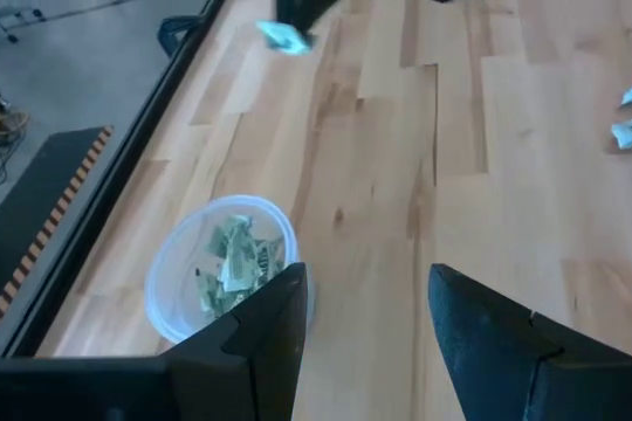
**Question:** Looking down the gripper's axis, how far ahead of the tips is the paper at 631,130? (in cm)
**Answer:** 20.5

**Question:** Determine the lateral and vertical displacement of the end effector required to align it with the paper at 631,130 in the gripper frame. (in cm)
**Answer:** right 22.3 / up 1.6

